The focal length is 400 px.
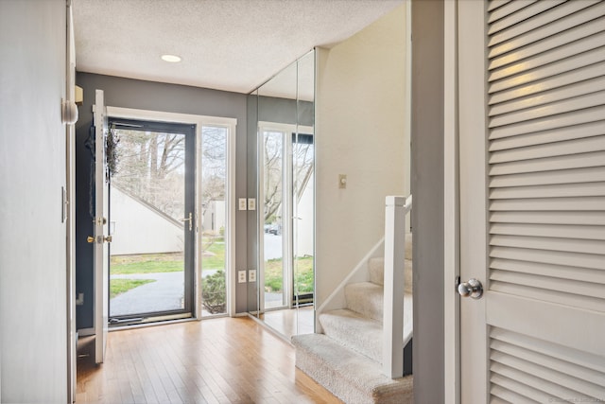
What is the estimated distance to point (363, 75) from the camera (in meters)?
3.39

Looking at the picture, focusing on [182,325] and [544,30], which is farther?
[182,325]

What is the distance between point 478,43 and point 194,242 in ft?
11.3

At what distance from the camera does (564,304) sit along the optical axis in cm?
121

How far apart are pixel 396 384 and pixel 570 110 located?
163 centimetres

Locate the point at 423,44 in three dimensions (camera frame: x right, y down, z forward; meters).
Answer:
(0.51, -0.66, 1.69)

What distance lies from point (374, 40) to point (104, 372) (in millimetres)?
3355

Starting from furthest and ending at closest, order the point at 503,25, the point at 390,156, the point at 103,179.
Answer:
the point at 390,156, the point at 103,179, the point at 503,25

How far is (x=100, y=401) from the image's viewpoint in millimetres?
2377

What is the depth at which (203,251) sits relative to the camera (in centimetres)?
421

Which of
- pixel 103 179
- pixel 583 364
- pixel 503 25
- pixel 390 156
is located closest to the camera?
pixel 583 364

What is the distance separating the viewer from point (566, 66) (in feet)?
3.94

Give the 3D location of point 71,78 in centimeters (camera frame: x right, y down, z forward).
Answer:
(-120, -64, 208)

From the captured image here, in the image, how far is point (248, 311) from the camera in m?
4.35

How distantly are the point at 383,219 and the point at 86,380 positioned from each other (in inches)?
98.5

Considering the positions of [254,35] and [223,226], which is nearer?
[254,35]

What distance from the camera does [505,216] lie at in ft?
4.48

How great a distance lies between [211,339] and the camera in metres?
3.51

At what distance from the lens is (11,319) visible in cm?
56

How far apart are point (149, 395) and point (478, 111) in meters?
2.40

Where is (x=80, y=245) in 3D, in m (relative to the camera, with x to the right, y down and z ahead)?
(-2.02, 0.40, 3.64)

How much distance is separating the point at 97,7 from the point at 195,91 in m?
1.68

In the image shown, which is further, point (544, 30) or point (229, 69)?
point (229, 69)
